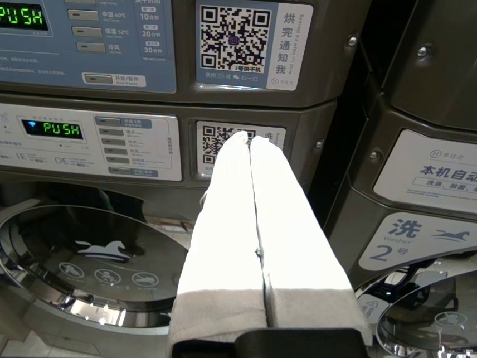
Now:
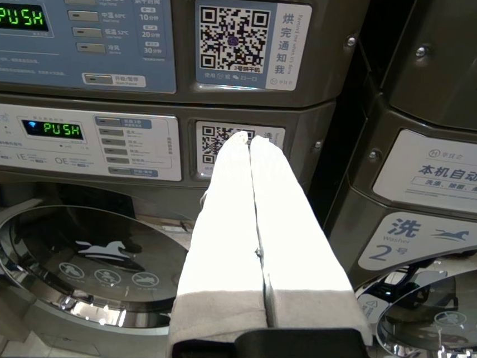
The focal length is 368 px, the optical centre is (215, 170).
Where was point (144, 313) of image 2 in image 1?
[144, 313]
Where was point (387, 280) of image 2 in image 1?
[387, 281]
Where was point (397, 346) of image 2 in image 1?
[397, 346]
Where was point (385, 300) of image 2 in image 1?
[386, 300]
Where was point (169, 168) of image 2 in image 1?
[169, 168]
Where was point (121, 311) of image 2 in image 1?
[121, 311]
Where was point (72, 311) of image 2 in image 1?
[72, 311]
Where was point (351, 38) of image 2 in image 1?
[352, 38]
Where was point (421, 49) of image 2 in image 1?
[423, 49]
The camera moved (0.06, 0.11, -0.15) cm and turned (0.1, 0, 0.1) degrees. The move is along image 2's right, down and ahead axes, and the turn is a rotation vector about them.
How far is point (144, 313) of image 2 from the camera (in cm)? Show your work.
In image 1: (144, 313)
Lens distortion: small
With the camera's turn undone = (144, 313) rotated by (-0.1, 0, -0.1) degrees = (144, 314)
Disparity in y = 314 − 313 = 1 px, too small to triangulate
Depth ≈ 82.4 cm
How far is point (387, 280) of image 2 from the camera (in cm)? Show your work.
In image 1: (387, 281)
Lens distortion: small
With the camera's turn undone = (387, 281) rotated by (-0.1, 0, -0.1) degrees = (387, 281)
Disparity in y = 281 − 280 = 1 px, too small to triangulate
Depth ≈ 59.4 cm
